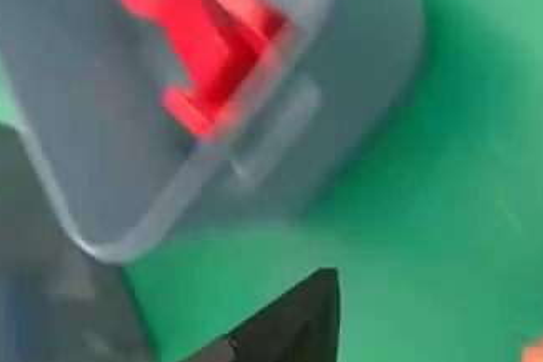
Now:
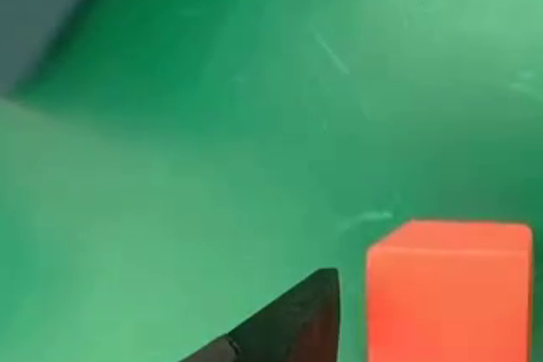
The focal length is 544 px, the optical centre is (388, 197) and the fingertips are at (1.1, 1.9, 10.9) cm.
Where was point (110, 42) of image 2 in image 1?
[360, 192]
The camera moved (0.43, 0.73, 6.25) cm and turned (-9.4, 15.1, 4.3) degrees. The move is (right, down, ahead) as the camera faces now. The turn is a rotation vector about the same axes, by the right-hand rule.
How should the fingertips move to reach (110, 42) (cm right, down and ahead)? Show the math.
In image 1: (360, 192)
Lens distortion: small
With the camera's turn undone = (360, 192) rotated by (9.4, -15.1, -4.3) degrees = (205, 107)
Parallax in x = 205 − 110 = 95 px
Pixels from centre = 205 − 388 = -183 px
Depth = (focal length × move right − pixels from centre × move ahead) / parallax = (544 × 0.43 − (-183) × 6.25) / 95 = (233.92 − (-1143.75)) / 95 = 1377.67 / 95 = 14.5 cm
Right of the camera = (x − centre x) × depth / focal length = (110 − 388) × 14.5 / 544 = -7.4 cm
Down from the camera = (y − centre y) × depth / focal length = (42 − 197) × 14.5 / 544 = -4.1 cm
From the fingertips = (right, down, depth) − fingertips = (-7.4, -4.1, 14.5) − (1.1, 1.9, 10.9) = (-8.5, -6.0, 3.6) cm
Between the fingers? no
